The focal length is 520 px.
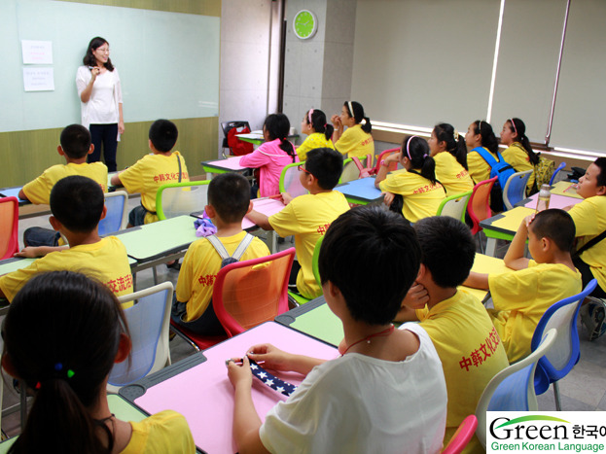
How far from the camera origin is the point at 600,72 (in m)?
6.24

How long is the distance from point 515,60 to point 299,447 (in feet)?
22.6

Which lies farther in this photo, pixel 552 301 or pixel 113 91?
pixel 113 91

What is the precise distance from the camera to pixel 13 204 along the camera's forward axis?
9.80 feet

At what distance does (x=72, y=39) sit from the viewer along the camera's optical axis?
5.44 metres

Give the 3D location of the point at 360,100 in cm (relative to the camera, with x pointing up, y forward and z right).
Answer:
(200, 831, 91)

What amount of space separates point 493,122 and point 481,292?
18.1ft

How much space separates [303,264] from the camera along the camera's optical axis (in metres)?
2.87

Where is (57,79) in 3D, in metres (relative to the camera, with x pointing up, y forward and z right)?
(1.53, 5.41, -2.53)

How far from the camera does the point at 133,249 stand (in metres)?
2.62

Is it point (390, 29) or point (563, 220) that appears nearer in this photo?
point (563, 220)

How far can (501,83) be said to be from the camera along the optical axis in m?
6.98

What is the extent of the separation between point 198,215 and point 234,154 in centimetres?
412

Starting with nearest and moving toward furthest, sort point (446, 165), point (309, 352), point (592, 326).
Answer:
1. point (309, 352)
2. point (592, 326)
3. point (446, 165)

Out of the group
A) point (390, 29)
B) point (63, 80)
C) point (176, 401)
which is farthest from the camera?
point (390, 29)

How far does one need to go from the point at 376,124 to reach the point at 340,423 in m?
7.58

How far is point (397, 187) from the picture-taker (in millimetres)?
3986

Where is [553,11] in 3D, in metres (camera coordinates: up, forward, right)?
(2.65, 6.45, 3.08)

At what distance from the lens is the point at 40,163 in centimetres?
550

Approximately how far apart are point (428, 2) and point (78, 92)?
15.9 feet

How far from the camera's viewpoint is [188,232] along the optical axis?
289 cm

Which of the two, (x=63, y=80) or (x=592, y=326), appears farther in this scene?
(x=63, y=80)

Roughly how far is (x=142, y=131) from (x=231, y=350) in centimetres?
527
